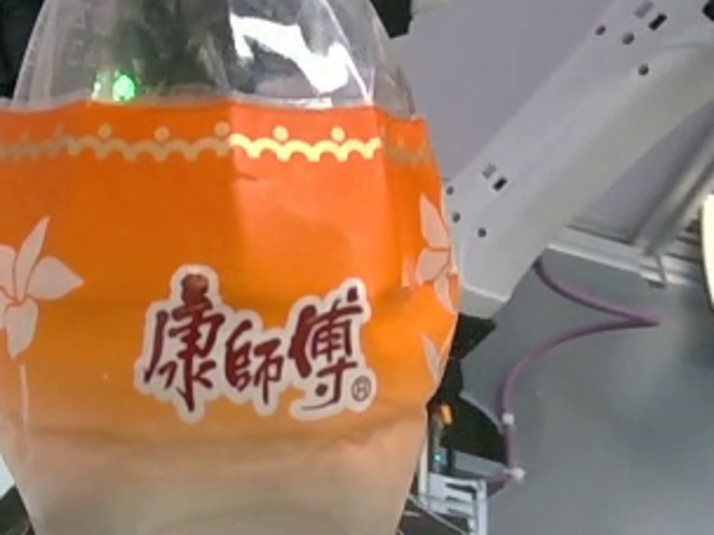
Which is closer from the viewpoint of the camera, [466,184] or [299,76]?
[299,76]

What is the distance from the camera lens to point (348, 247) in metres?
0.088

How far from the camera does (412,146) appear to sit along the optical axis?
10.2 centimetres

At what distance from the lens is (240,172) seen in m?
0.084

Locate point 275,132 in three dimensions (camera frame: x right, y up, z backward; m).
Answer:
(-0.008, 0.013, -0.087)

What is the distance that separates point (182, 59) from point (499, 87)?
2.456 ft

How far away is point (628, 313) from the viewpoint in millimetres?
821

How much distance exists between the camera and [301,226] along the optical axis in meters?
0.086

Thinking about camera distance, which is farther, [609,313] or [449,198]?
[609,313]

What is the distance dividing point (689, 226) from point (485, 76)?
28.5 cm

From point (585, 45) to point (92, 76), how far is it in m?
0.429

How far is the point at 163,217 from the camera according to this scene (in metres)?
0.083

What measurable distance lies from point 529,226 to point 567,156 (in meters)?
0.042

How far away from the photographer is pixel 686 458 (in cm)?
71.2

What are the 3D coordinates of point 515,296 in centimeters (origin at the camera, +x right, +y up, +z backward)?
(12.9, -2.6, -79.2)

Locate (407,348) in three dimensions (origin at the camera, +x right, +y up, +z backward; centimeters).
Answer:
(0.5, -0.8, -9.3)

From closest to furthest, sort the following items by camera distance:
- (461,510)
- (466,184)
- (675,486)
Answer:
(466,184) → (461,510) → (675,486)

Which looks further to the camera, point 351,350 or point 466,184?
point 466,184

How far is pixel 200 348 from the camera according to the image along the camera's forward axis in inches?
3.31

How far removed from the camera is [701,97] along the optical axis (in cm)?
47.1

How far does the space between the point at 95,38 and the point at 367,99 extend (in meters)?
0.028

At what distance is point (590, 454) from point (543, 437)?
36mm

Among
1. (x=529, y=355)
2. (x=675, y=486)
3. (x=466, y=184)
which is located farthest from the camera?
(x=529, y=355)
